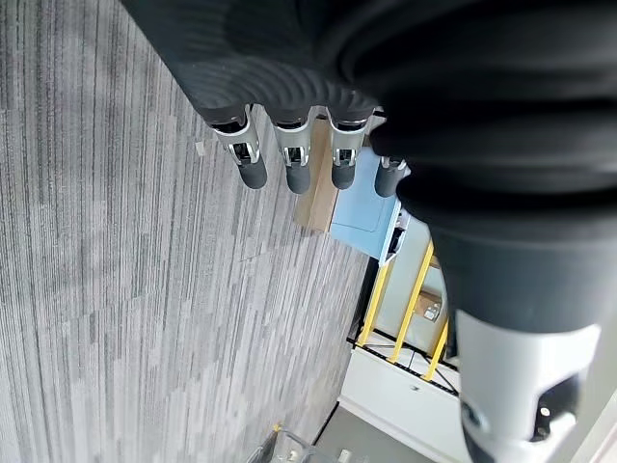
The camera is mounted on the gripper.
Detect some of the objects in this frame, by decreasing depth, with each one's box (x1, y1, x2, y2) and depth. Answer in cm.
- brown cardboard box: [294, 120, 338, 232]; 118.7 cm
- light blue box: [330, 148, 401, 265]; 112.9 cm

